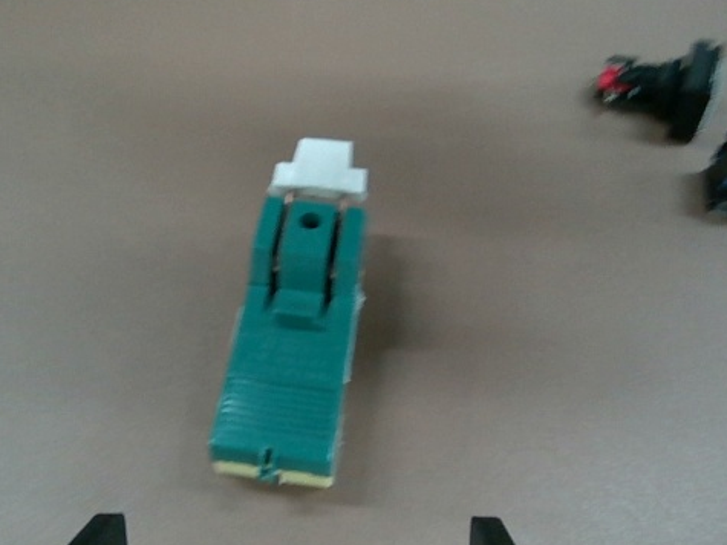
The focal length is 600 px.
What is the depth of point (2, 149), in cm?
31.2
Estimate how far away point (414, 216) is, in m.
0.30
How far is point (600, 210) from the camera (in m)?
0.30
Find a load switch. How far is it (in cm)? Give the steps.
Location: (296, 337)
Endpoints: (243, 301), (356, 319)
Apparent size = sqrt((356 - 243)^2 + (319 - 301)^2) = 114 px
Actual size: about 4.4 cm
Depth = focal length * actual size / apparent size = 600 * 4.4 / 114 = 23.2 cm
